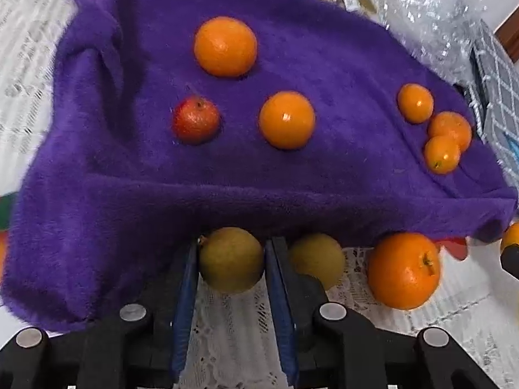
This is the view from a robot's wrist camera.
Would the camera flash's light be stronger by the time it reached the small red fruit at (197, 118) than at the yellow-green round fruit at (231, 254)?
no
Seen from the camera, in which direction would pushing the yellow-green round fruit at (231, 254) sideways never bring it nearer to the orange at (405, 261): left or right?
left
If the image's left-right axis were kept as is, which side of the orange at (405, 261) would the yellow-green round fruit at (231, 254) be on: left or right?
left
